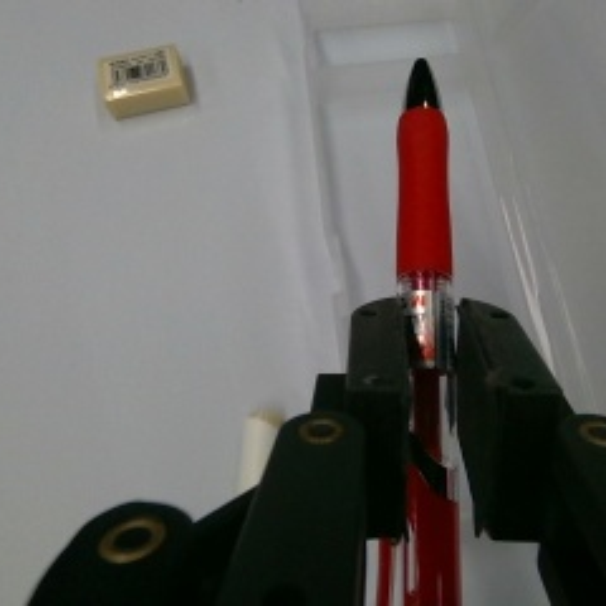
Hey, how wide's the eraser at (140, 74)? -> Approximately 1.3 in
